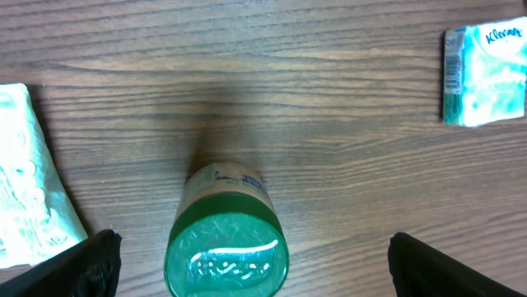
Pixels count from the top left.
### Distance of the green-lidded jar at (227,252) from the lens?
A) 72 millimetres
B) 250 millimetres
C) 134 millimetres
C)

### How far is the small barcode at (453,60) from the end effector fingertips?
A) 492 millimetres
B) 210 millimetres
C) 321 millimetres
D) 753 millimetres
B)

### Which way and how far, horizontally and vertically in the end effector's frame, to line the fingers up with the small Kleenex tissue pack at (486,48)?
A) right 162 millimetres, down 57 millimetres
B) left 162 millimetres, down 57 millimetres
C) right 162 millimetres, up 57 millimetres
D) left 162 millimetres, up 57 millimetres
C)

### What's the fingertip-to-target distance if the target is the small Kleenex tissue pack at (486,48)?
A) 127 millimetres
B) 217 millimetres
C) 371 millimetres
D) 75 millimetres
B)

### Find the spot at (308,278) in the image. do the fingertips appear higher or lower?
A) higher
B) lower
A)

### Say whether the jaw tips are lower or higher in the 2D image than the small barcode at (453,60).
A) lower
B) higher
A)

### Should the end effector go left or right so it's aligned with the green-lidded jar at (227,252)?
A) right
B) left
B)

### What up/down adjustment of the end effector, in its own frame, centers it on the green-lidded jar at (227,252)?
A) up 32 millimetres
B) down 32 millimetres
B)

